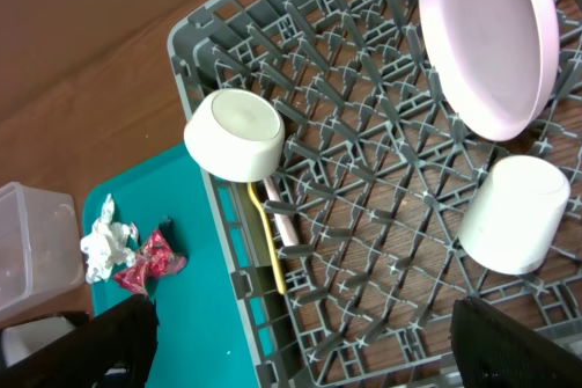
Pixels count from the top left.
Estimate the sideways and vertical offset of the grey rack at pixel (308, 36) from the gripper's line of sight. Give it in cm. Just the number. Count right and up as positive. (0.4, 3.5)
The grey rack at pixel (308, 36): still ahead of the fingertips after they advance 19 centimetres in the direction they face? Yep.
